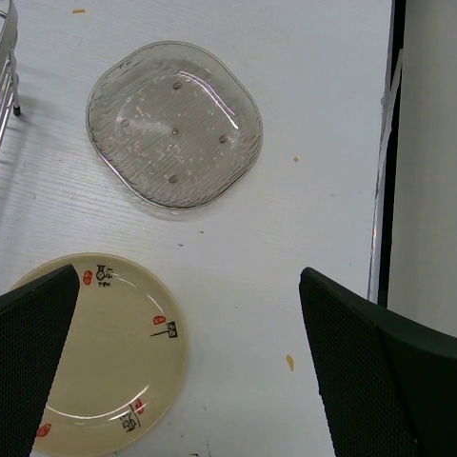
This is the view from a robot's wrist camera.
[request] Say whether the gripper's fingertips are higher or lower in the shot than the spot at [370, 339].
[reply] higher
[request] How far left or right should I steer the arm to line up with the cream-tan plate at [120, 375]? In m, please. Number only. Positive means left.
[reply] 0.061
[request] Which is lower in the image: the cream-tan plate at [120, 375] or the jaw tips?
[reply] the cream-tan plate at [120, 375]
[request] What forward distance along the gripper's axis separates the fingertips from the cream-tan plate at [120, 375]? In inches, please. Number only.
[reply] 0.7
